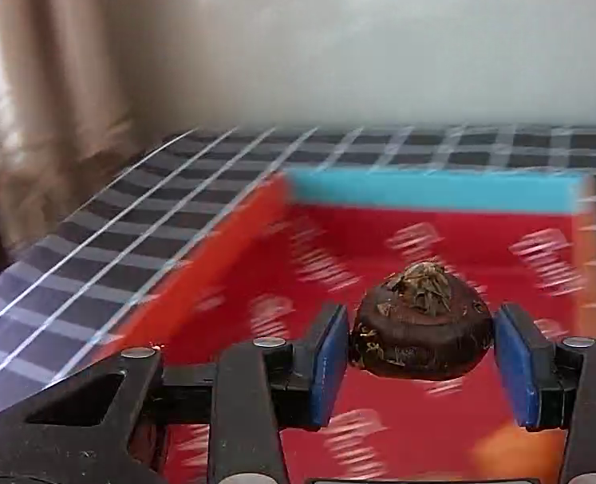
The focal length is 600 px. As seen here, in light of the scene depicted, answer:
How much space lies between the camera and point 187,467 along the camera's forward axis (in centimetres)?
22.5

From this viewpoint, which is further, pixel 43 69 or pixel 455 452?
pixel 43 69

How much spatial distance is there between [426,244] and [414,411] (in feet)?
0.36

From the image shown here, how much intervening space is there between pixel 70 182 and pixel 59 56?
5.17 inches

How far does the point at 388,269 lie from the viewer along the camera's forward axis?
12.82 inches

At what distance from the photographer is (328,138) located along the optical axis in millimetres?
532

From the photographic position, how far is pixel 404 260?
1.069 ft

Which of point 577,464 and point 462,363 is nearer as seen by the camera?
point 577,464

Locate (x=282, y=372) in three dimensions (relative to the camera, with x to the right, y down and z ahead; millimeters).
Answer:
(-3, 23, 104)

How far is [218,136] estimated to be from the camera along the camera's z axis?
1.931ft

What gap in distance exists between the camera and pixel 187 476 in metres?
0.22

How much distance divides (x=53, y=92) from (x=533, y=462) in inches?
22.38

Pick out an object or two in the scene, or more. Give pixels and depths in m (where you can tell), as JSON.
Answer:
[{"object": "orange fruit", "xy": [516, 452], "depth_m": 0.170}, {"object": "dark brown water chestnut", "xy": [420, 334]}, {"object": "red box", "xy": [233, 261], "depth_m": 0.290}]

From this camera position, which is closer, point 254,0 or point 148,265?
point 148,265

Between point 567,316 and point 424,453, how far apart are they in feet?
0.34

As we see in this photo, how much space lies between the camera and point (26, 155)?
0.57 m

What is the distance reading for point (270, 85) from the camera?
592mm

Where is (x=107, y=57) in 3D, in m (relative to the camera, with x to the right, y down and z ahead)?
(-0.211, -0.188, 0.597)
